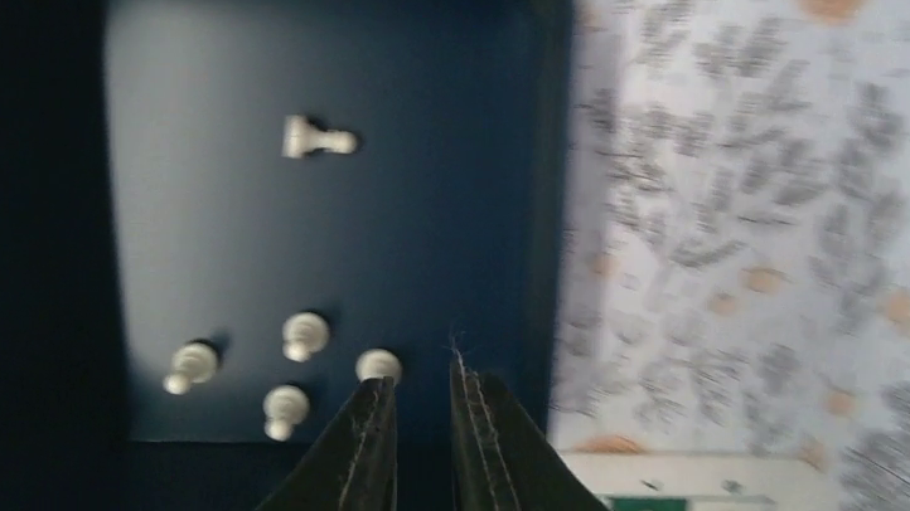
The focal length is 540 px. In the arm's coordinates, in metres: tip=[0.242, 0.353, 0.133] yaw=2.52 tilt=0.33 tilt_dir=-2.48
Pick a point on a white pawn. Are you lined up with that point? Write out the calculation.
White pawn: pixel (286, 407)
Spot straight below the gripper: (410, 263)
Offset right in the image ≈ -0.049 m
Offset up in the image ≈ -0.055 m
Image right, in the arm's axes = (cos(yaw), sin(yaw)) = (cos(2.52), sin(2.52)) = (-0.813, 0.582)
Image up, in the arm's axes = (-sin(yaw), cos(yaw)) = (-0.582, -0.813)
Move = offset right · image right + offset up · image up = -0.049 · (-0.813, 0.582) + (-0.055) · (-0.582, -0.813) = (0.072, 0.016) m
Goal = tip + move = (0.242, 0.353) + (0.072, 0.016) = (0.314, 0.369) m
Length of the move = √(0.072² + 0.016²) = 0.074 m
Lined up (within 0.02 m)? 0.074 ≥ 0.02, so no
